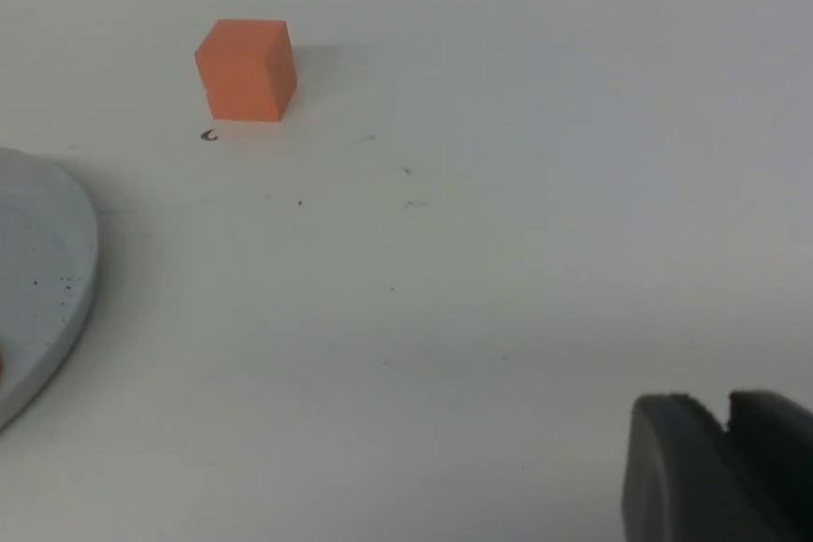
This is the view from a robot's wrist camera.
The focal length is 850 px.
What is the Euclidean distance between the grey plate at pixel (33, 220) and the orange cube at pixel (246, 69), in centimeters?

~11.6 centimeters

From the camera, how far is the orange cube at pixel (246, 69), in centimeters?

~39.1 centimeters

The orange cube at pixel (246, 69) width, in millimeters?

~49 millimeters

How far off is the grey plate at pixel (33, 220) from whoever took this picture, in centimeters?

~36.9 centimeters

